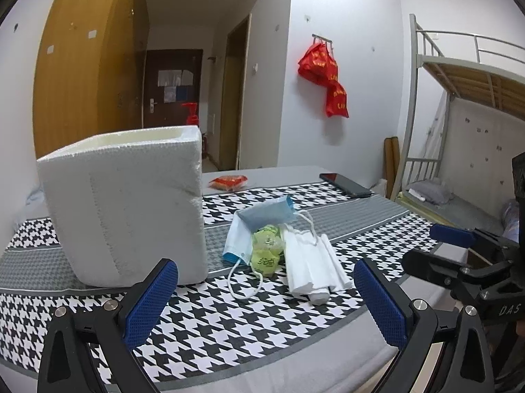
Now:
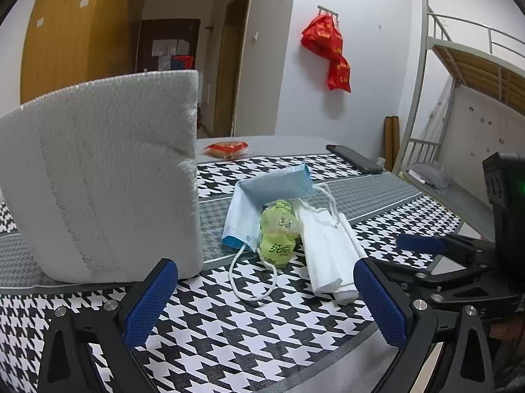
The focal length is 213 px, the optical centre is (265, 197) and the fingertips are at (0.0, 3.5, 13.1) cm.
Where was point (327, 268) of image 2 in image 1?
[302, 276]
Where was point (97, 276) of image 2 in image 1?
[125, 280]
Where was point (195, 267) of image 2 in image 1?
[201, 275]
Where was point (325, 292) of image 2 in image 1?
[301, 294]
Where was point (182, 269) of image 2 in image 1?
[191, 276]
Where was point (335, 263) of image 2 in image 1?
[310, 273]
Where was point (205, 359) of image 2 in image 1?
[206, 339]
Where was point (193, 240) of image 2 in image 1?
[199, 252]
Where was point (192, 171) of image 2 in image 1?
[199, 205]
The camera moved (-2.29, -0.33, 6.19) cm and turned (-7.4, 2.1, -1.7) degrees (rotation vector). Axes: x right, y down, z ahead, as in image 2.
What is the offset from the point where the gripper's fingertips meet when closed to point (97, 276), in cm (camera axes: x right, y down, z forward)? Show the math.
Same point in image 1: (125, 280)
Lens distortion: large, but it has little effect on this depth
With the camera's turn undone = (125, 280) rotated by (7.4, -2.1, 1.7) degrees = (117, 247)
Disparity in y = 247 − 276 = -29 px
Pixels from centre = 247 − 197 = 50 px
Depth = (focal length × move down − pixels from centre × move ahead) / disparity = (213 × (-0.33) − 50 × 6.19) / (-29) = (-70.29 − 309.5) / (-29) = -379.79 / (-29) = 13.1 cm
Right of the camera ≈ -14.4 cm
Down from the camera ≈ 6.8 cm
Offset = (right, down, depth) − fingertips = (-14.4, 6.8, 13.1) − (0.0, 3.5, 13.1) = (-14.4, 3.3, 0.0) cm
Between the fingers? no
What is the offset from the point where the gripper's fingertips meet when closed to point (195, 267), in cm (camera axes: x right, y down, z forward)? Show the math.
Same point in image 1: (201, 275)
Lens distortion: too large to triangulate
Depth ≈ 16.4 cm
Right of the camera ≈ -5.8 cm
Down from the camera ≈ 5.8 cm
Offset = (right, down, depth) − fingertips = (-5.8, 5.8, 16.4) − (0.0, 3.5, 13.1) = (-5.8, 2.3, 3.3) cm
Between the fingers? no
